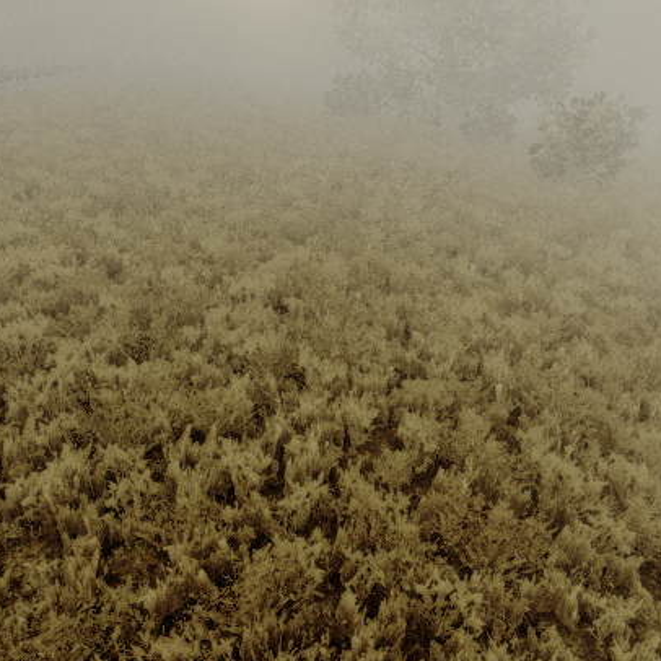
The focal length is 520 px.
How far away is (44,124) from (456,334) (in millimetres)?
17293

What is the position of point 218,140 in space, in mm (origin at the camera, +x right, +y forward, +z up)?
(-3921, 17609, 6685)

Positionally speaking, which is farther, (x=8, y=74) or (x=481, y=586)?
(x=8, y=74)

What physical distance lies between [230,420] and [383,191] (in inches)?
369

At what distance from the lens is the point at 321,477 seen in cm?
445

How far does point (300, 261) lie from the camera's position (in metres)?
8.51

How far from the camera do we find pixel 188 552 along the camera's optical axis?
395 cm

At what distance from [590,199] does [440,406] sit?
11969mm

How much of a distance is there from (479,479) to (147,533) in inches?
113

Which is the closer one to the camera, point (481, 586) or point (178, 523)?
point (481, 586)

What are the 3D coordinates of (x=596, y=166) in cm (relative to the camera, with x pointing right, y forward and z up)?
(1127, 2148, 699)

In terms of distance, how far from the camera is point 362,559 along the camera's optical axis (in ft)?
12.7

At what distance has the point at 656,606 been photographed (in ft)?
13.6

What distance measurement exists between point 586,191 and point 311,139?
10229mm

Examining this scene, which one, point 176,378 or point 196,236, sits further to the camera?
point 196,236

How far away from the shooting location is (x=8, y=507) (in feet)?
13.5

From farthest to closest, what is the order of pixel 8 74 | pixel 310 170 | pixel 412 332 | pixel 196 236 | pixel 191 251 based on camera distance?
pixel 8 74, pixel 310 170, pixel 196 236, pixel 191 251, pixel 412 332

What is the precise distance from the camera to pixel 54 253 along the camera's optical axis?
23.9ft

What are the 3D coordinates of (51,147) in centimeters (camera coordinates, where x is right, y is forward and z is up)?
(-831, 1494, 548)

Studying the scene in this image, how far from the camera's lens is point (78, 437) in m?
4.76

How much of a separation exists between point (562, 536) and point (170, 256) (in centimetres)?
635

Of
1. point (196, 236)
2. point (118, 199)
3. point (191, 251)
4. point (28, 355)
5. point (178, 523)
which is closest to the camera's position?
point (178, 523)

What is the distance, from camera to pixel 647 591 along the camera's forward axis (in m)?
4.06
